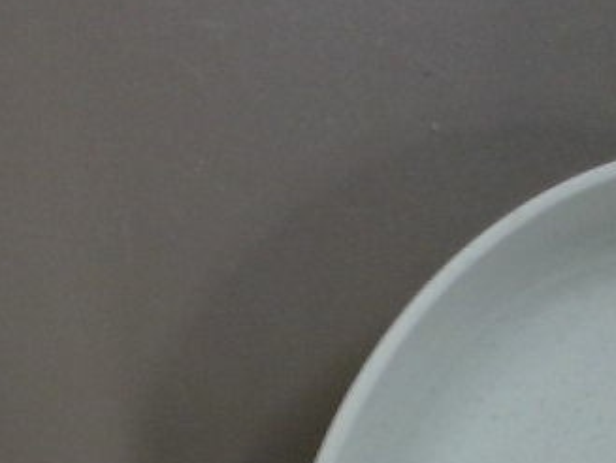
The depth of the spot at [432, 319] is 16.1 cm.
The spot at [113, 373] sits 16.3 cm from the camera.
The spot at [353, 236] appears at a camera distance of 18.3 cm.
The straight-line distance between the spot at [545, 108] and the spot at [349, 194] is 5.1 cm.
Relative to the camera, the spot at [564, 42] sits at a depth of 20.5 cm.
